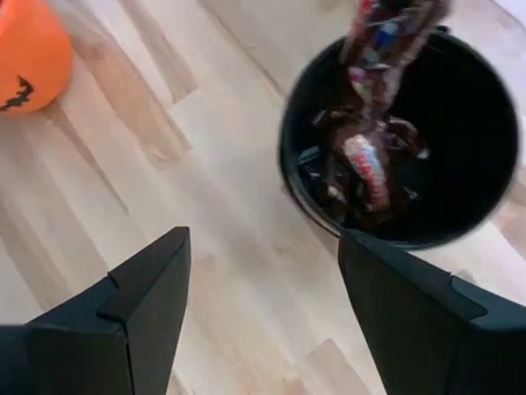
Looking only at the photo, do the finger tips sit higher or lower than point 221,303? higher
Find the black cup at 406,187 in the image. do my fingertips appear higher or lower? lower
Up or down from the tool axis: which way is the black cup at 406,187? down
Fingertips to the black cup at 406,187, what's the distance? 24.7 cm
